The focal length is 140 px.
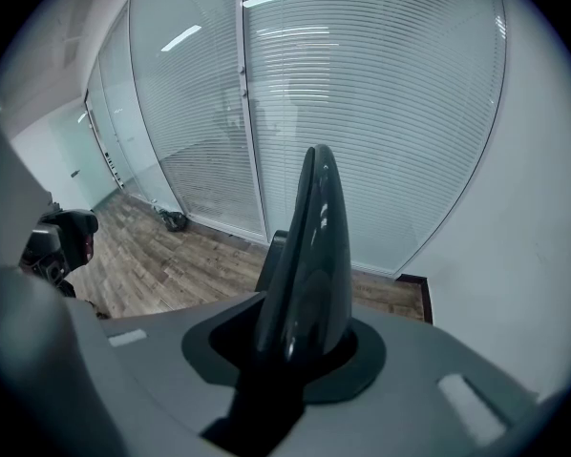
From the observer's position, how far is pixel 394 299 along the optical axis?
872 millimetres

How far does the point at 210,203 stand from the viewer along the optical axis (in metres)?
1.207

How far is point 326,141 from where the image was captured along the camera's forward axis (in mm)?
568

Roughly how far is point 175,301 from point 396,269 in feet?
5.734

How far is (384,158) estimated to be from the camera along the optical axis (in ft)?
1.688

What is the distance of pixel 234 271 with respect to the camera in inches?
43.22

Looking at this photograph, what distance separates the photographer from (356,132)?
0.491 metres

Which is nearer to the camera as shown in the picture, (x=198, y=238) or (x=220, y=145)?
(x=220, y=145)

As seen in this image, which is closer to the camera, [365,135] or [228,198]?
[365,135]

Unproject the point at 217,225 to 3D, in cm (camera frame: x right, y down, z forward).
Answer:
(-69.2, -2.6, 138.9)

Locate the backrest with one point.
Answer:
(310, 238)

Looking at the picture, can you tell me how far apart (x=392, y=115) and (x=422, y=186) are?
0.357 metres

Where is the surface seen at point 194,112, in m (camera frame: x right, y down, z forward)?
(-0.557, -0.697, 0.638)

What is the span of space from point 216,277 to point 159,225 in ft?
3.806

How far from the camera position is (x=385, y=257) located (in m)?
0.900

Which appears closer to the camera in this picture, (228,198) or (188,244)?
(228,198)

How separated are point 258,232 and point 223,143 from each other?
0.744 meters

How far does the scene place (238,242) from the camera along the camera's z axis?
130.9 centimetres
